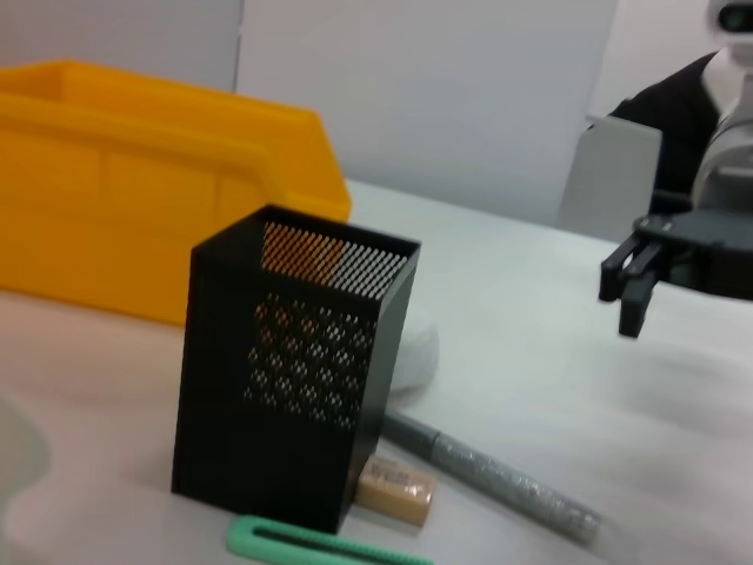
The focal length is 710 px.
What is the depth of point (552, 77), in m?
0.800
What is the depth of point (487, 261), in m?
0.649
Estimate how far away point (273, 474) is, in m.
0.290
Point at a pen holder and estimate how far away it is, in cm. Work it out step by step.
Position in the image: (295, 390)
Endpoints: (248, 514), (313, 217)
Apparent size = sqrt((313 - 248)^2 + (514 - 217)^2) = 304 px
Actual size ≈ 12.9 cm
Depth = focal length * actual size / apparent size = 710 * 12.9 / 304 = 30.1 cm
